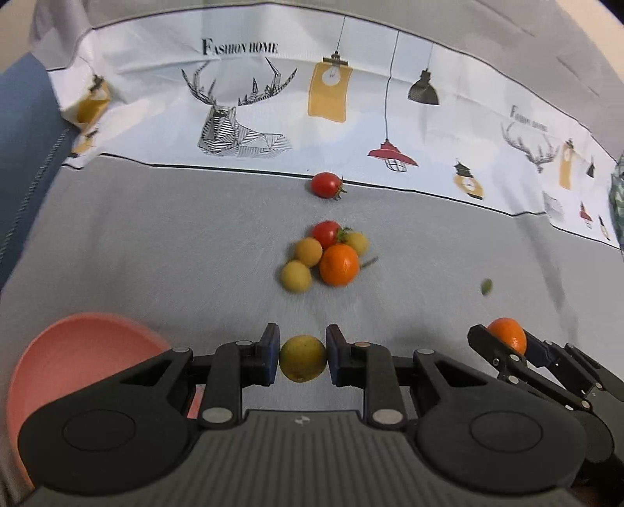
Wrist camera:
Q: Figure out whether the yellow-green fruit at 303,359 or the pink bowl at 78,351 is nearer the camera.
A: The yellow-green fruit.
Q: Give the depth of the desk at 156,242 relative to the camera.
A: About 26.7 cm.
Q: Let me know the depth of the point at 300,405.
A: About 21.5 cm.
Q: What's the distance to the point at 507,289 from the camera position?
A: About 31.2 cm.
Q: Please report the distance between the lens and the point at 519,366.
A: About 13.4 cm.
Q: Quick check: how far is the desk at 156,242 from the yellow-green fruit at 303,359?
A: About 21.6 cm.
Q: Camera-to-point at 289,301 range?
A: About 26.3 cm.
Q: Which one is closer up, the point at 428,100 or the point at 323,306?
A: The point at 323,306.
